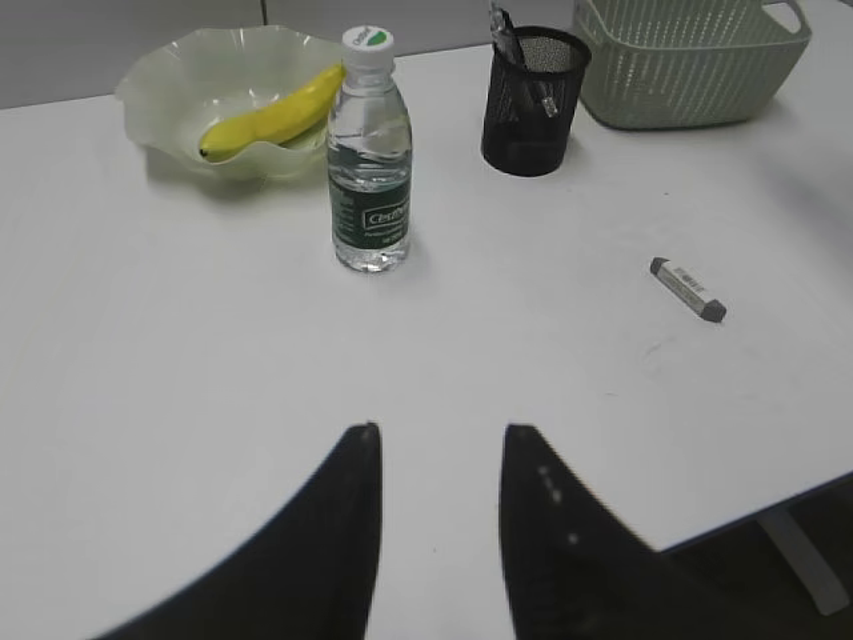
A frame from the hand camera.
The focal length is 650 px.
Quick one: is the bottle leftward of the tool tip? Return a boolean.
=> true
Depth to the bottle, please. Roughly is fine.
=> Its depth is about 410 millimeters.
